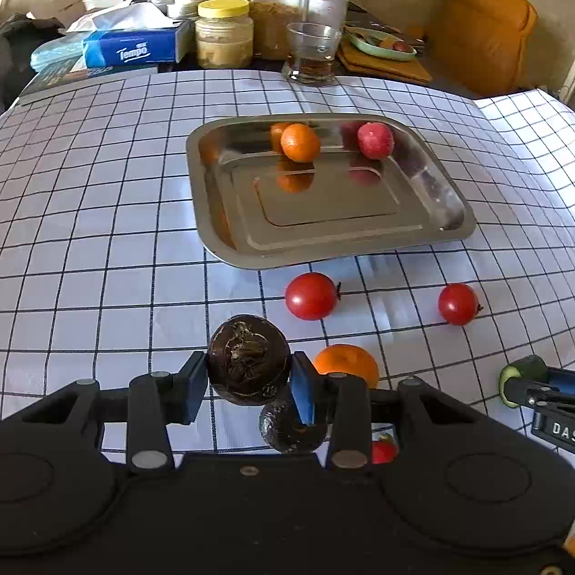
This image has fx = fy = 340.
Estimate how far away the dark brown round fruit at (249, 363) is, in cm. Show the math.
Real span ~ 4.1 cm
Opposite edges: (249, 315), (249, 405)
Span in pixels = 405 - 315 = 90 px
Depth = focal length * real span / span in pixels = 340 * 4.1 / 90 = 15.5 cm
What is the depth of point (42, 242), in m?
0.27
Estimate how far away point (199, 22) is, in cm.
39.1
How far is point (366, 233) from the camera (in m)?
0.29
